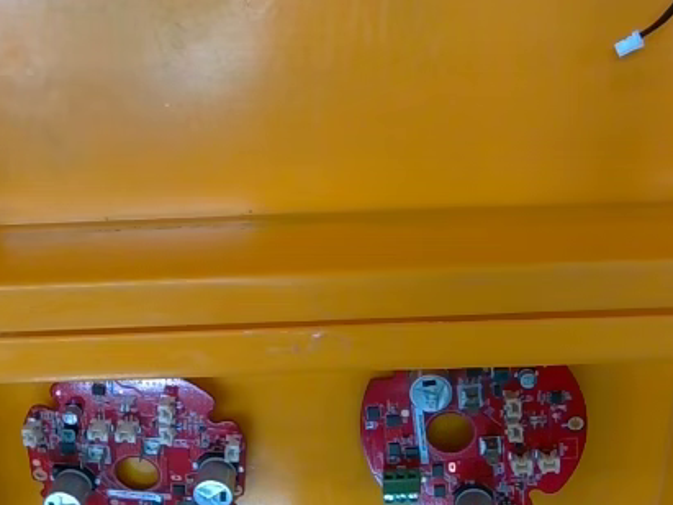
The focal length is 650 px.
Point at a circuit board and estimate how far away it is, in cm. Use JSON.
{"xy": [136, 456], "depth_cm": 26.8}
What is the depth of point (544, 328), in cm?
19.1
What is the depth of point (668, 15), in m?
0.207
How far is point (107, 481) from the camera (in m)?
0.275
